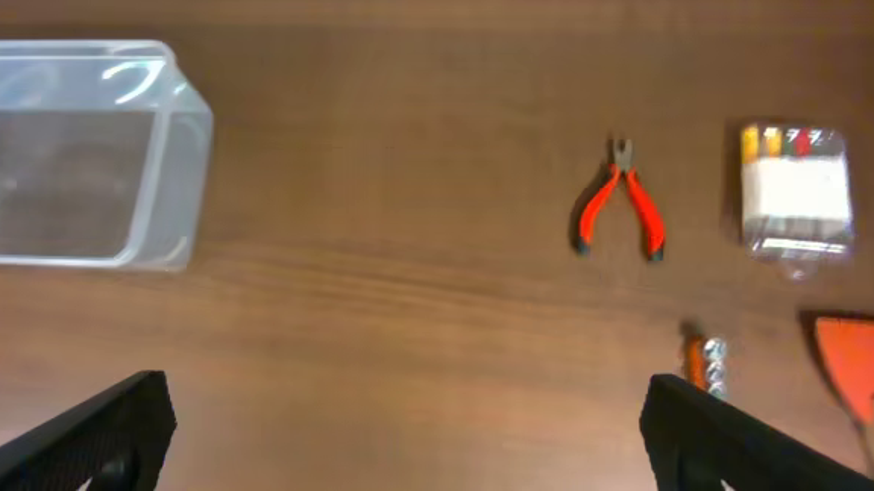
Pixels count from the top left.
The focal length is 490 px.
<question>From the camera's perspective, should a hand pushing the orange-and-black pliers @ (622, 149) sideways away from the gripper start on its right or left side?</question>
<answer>left</answer>
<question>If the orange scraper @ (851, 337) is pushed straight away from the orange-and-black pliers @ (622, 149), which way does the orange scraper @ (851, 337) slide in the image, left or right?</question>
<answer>right</answer>
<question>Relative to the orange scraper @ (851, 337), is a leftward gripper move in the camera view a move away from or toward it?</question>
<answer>away from</answer>
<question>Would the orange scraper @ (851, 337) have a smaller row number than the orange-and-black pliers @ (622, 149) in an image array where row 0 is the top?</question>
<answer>no</answer>
